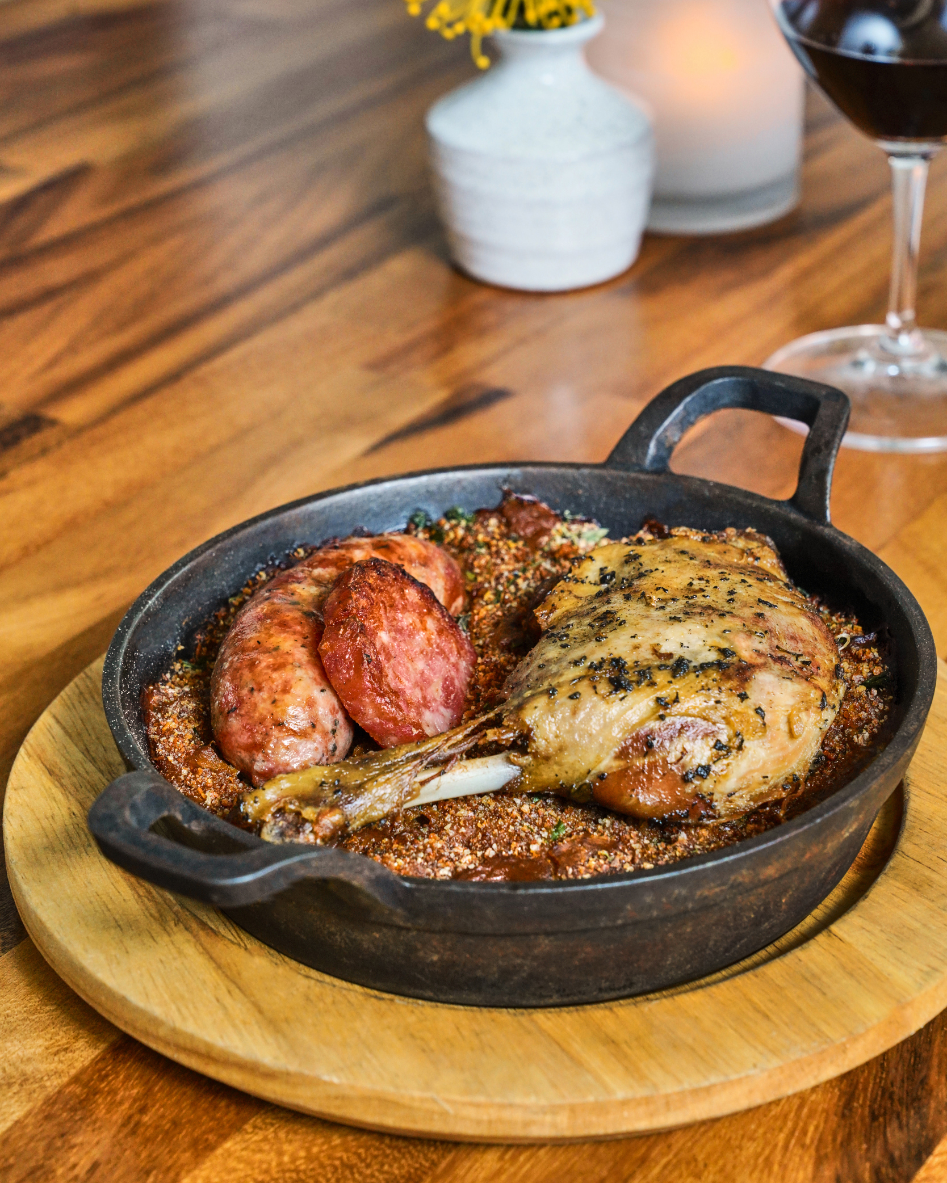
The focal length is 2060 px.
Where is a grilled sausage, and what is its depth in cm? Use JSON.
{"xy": [289, 662], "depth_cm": 54.6}
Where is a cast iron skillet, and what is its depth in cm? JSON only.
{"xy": [521, 917], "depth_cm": 47.7}
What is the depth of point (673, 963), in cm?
50.3
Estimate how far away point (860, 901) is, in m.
0.533
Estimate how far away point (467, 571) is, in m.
0.637
